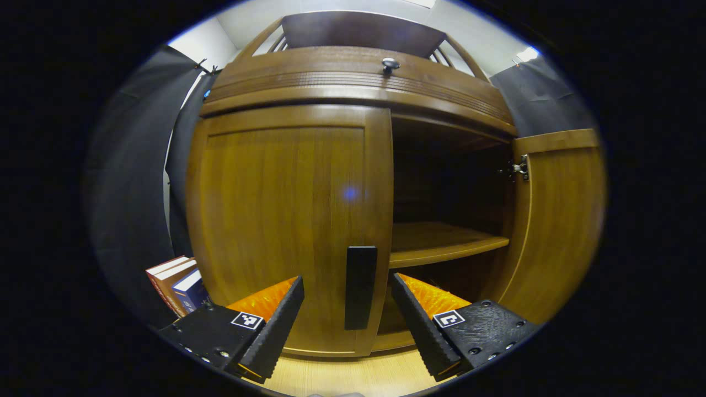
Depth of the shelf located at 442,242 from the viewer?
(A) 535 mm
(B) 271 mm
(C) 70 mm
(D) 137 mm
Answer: (B)
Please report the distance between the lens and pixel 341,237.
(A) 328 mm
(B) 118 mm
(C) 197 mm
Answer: (C)
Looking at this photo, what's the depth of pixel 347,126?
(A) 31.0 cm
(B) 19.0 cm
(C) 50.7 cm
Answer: (B)
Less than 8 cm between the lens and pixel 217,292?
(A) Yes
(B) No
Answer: (B)
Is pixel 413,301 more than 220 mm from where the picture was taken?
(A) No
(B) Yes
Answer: (A)
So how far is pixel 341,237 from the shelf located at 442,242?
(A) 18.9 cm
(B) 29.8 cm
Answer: (A)
